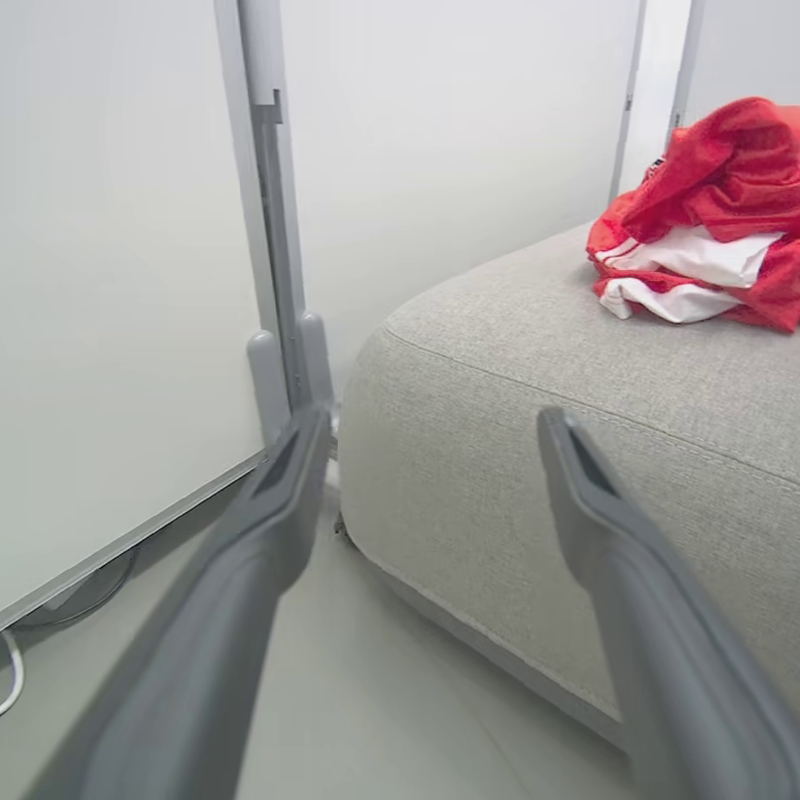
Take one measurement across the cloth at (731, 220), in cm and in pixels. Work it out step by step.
Real size ~ 13.8 cm
Edges: (723, 313), (742, 100)
Apparent size = sqrt((742 - 723)**2 + (313 - 100)**2) = 214 px
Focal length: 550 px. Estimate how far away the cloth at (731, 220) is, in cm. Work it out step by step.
Depth = focal length * real size / apparent size = 550 * 13.8 / 214 = 35.5 cm
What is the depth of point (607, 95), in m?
1.230
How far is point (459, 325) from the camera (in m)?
0.435
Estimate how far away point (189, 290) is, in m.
0.577
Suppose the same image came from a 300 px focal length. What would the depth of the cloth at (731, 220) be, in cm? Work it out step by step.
Depth = focal length * real size / apparent size = 300 * 13.8 / 214 = 19.3 cm
